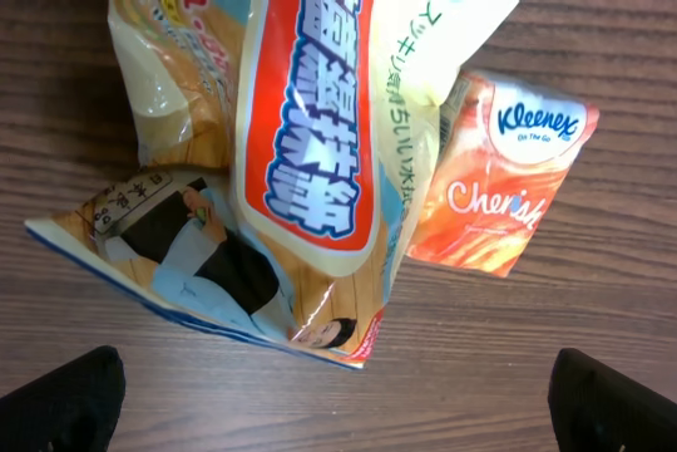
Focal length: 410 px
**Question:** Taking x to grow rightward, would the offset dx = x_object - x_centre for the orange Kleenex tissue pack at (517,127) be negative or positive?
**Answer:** positive

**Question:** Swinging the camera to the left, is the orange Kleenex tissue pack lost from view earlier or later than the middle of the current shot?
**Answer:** earlier

